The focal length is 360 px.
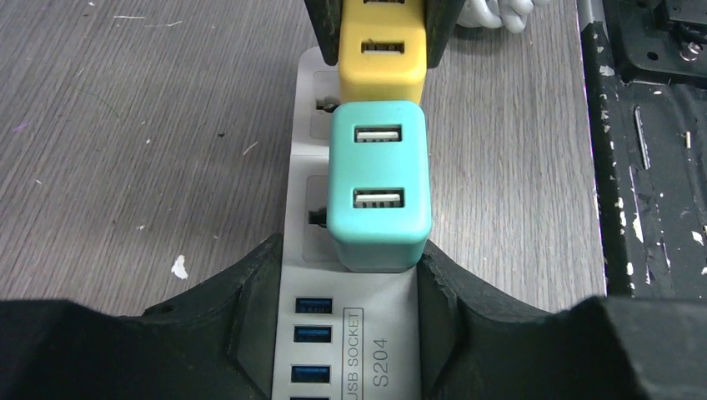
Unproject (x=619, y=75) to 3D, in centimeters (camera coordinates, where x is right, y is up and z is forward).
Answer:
(15.5, 7.4, 20.8)

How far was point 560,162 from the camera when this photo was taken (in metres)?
0.185

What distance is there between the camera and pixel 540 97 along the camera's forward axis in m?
0.199

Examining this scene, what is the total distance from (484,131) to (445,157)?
0.091ft

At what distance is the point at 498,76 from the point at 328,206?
0.162m

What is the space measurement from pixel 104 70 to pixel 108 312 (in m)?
0.128

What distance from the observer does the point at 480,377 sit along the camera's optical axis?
6.9cm

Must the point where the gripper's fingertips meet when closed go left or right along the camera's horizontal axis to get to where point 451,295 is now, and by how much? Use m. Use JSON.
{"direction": "right", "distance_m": 0.026}

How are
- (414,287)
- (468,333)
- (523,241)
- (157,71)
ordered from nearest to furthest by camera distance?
(468,333) → (414,287) → (523,241) → (157,71)

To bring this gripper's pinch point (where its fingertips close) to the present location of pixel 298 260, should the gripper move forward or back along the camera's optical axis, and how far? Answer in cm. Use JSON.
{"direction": "back", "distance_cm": 2.2}

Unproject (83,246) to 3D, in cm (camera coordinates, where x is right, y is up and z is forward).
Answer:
(-11.9, -1.9, 15.8)

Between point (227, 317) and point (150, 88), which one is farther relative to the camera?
point (150, 88)

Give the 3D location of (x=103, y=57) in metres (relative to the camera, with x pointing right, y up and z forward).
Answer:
(-0.136, 0.079, 0.194)

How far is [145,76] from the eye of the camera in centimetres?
19.1

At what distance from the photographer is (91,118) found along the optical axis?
0.180 meters

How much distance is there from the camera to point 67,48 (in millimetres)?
195

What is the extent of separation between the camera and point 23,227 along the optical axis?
15.9 cm

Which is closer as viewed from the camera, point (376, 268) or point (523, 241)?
point (376, 268)

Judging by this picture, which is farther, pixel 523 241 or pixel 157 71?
pixel 157 71

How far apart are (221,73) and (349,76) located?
0.121 metres

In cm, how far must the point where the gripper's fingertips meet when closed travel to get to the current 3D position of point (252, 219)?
4.8

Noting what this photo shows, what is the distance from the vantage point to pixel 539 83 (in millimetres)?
203

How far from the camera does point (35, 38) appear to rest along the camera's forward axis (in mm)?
196

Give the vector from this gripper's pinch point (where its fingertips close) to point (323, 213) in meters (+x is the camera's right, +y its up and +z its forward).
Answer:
(-0.009, 0.014, -0.017)

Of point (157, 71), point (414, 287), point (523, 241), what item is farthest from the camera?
point (157, 71)

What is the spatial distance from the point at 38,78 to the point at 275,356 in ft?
0.637

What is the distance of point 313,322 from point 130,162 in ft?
0.405
